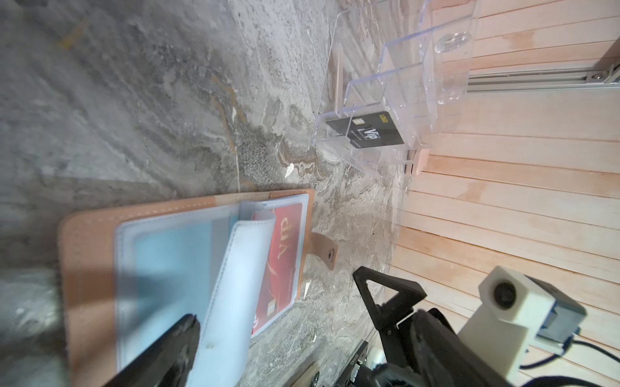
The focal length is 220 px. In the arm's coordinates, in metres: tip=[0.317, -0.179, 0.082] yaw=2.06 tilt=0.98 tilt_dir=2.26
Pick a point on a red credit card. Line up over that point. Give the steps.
Red credit card: pixel (278, 278)
Spot straight below the gripper: (238, 281)
Offset right in the picture ≈ 0.049 m
Offset up in the picture ≈ -0.035 m
Picture right, in the arm's axes = (cos(yaw), sin(yaw)) = (cos(2.06), sin(2.06)) = (-0.470, 0.883)
Picture up, in the arm's axes = (-sin(yaw), cos(yaw)) = (-0.883, -0.470)
Move = offset right × picture right + offset up × picture up = 0.049 × (-0.470, 0.883) + (-0.035) × (-0.883, -0.470) = (0.008, 0.060) m
Goal = tip + move = (0.317, -0.179) + (0.008, 0.060) = (0.325, -0.119) m
Length of the move = √(0.008² + 0.060²) = 0.061 m
Lined up to begin with (within 0.02 m)? 0.061 ≥ 0.02, so no
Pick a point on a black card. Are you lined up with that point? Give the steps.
Black card: pixel (373, 131)
Spot straight below the gripper: (238, 281)
Offset right in the picture ≈ 0.149 m
Offset up in the picture ≈ 0.071 m
Picture right, in the arm's axes = (cos(yaw), sin(yaw)) = (cos(2.06), sin(2.06)) = (-0.470, 0.883)
Picture up, in the arm's axes = (-sin(yaw), cos(yaw)) = (-0.883, -0.470)
Move = offset right × picture right + offset up × picture up = 0.149 × (-0.470, 0.883) + 0.071 × (-0.883, -0.470) = (-0.133, 0.098) m
Goal = tip + move = (0.317, -0.179) + (-0.133, 0.098) = (0.184, -0.081) m
Length of the move = √((-0.133)² + 0.098²) = 0.165 m
Lined up (within 0.02 m)? 0.165 ≥ 0.02, so no
